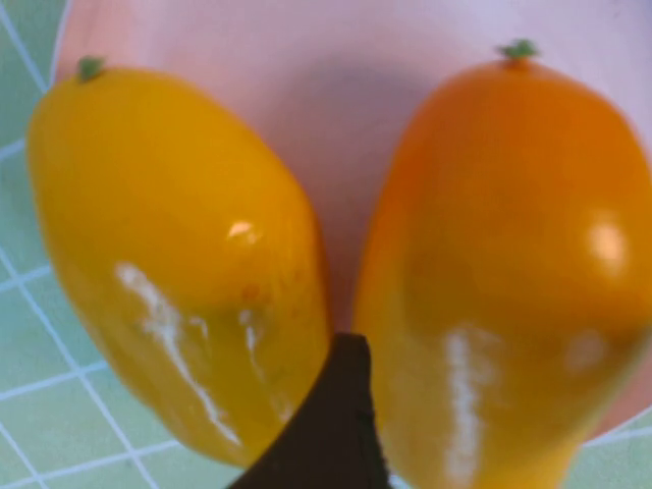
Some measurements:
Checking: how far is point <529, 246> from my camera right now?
0.109m
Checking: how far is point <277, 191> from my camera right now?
0.136m
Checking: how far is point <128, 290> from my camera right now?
0.135m
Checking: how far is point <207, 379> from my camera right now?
0.145m
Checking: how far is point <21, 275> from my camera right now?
0.212m
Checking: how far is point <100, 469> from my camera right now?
0.242m
